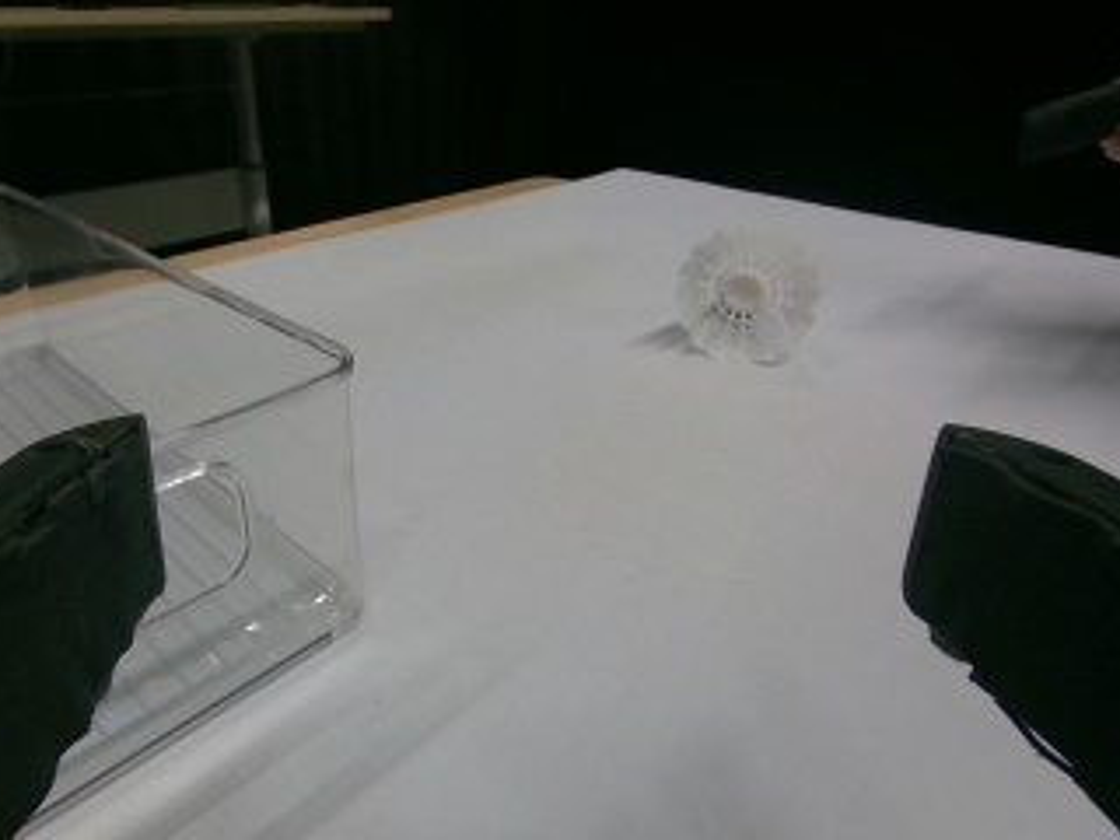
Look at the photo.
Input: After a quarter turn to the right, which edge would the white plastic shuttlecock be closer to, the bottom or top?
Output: bottom
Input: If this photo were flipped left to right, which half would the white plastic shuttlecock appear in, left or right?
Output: left
